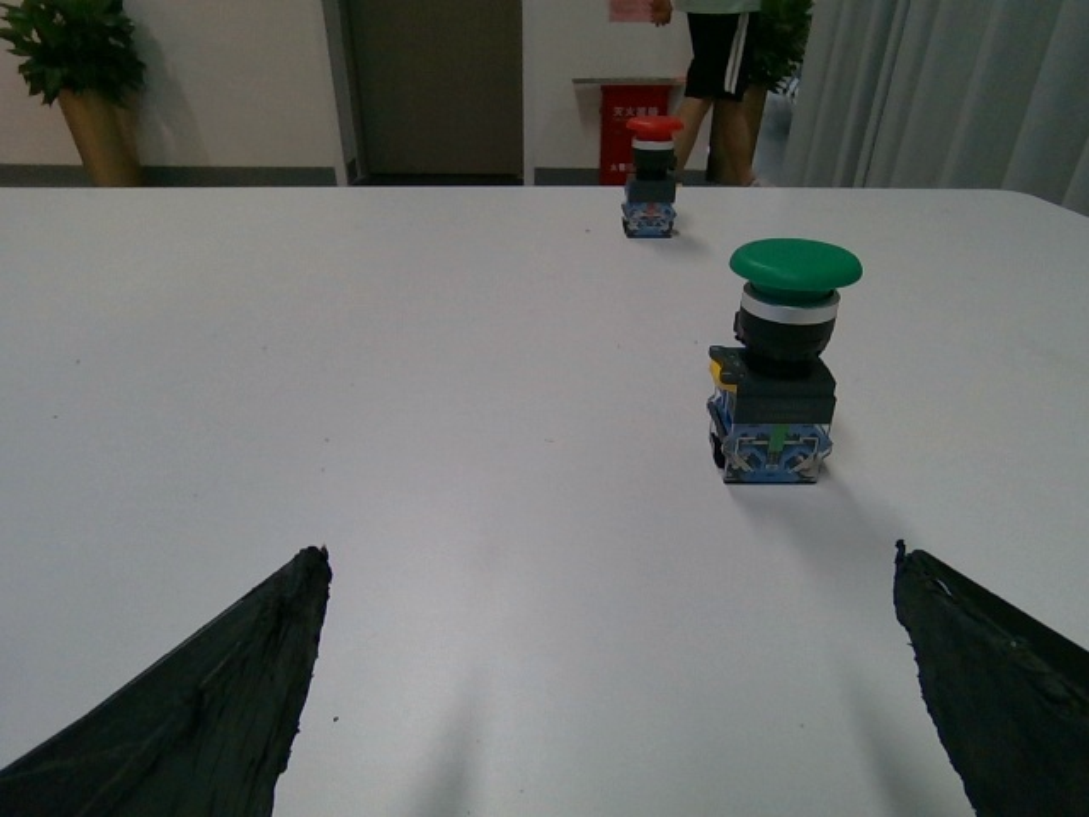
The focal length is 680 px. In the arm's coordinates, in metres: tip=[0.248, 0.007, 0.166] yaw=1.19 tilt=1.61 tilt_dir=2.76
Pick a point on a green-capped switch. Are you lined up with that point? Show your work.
Green-capped switch: pixel (783, 365)
Where the gripper would land if lowered straight down: below the image
Gap right in the image: about 0.068 m
Gap up in the image: about 0.124 m
Image right, in the arm's axes = (cos(yaw), sin(yaw)) = (cos(1.19), sin(1.19)) = (0.372, 0.928)
Image up, in the arm's axes = (-sin(yaw), cos(yaw)) = (-0.928, 0.372)
Move = gap right * image right + gap up * image up = 0.068 * (0.372, 0.928) + 0.124 * (-0.928, 0.372) = (-0.090, 0.109) m
Goal = tip + move = (0.248, 0.007) + (-0.090, 0.109) = (0.158, 0.116) m
Length of the move = sqrt((-0.090)^2 + 0.109^2) = 0.141 m
Lined up (within 0.02 m)? 0.141 >= 0.02, so no
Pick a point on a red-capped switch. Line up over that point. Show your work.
Red-capped switch: pixel (650, 171)
Where the gripper would land if lowered straight down: below the image
Gap right in the image: about 0.061 m
Gap up in the image: about 0.408 m
Image right, in the arm's axes = (cos(yaw), sin(yaw)) = (cos(1.19), sin(1.19)) = (0.372, 0.928)
Image up, in the arm's axes = (-sin(yaw), cos(yaw)) = (-0.928, 0.372)
Move = gap right * image right + gap up * image up = 0.061 * (0.372, 0.928) + 0.408 * (-0.928, 0.372) = (-0.356, 0.208) m
Goal = tip + move = (0.248, 0.007) + (-0.356, 0.208) = (-0.108, 0.215) m
Length of the move = sqrt((-0.356)^2 + 0.208^2) = 0.412 m
Lined up to begin with (within 0.02 m)? 0.412 >= 0.02, so no
